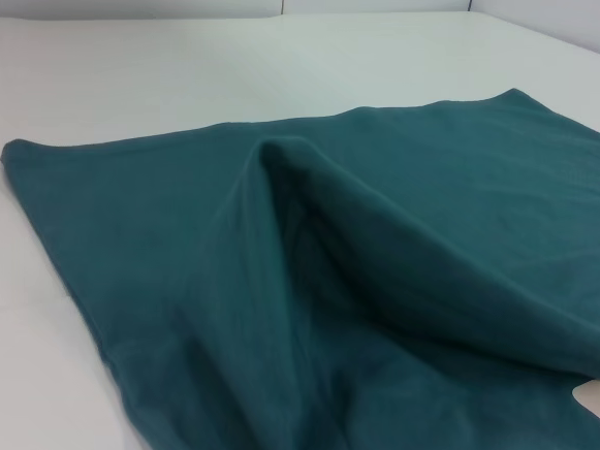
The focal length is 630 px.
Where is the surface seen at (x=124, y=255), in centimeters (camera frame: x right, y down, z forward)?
(-9.9, 1.7, 35.3)

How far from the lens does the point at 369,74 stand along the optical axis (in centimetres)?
72.5

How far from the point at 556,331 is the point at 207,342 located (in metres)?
0.16

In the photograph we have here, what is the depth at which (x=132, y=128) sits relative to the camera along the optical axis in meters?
0.52

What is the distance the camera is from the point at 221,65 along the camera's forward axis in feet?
2.27

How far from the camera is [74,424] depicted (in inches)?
9.99

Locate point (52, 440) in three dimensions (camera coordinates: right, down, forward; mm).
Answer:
(-97, 84, 246)

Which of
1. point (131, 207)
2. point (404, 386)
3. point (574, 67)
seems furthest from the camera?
point (574, 67)

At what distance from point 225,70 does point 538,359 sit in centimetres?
48.0

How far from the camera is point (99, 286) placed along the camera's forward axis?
0.33 m

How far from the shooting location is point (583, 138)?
0.60m

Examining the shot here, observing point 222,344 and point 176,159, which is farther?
point 176,159

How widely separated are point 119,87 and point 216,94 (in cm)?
9.2

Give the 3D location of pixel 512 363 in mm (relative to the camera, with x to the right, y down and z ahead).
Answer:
(103, 68, 311)

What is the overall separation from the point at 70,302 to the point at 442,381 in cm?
18.7

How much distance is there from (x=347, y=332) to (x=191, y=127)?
0.28 meters

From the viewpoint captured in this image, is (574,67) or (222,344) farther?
(574,67)

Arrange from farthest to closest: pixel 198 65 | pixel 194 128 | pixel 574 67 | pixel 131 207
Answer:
pixel 574 67 → pixel 198 65 → pixel 194 128 → pixel 131 207

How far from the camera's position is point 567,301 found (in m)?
0.36

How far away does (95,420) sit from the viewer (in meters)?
0.26

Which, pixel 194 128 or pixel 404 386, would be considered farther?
pixel 194 128

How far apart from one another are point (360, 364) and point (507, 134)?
1.216ft

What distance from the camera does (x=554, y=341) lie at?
0.978 feet
